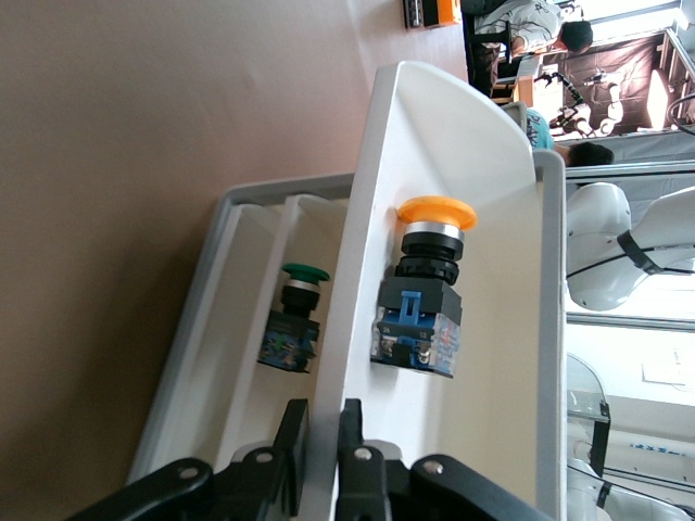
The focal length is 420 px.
**Which has the larger depth value, the point at (277, 56) or the green-capped button?**
the point at (277, 56)

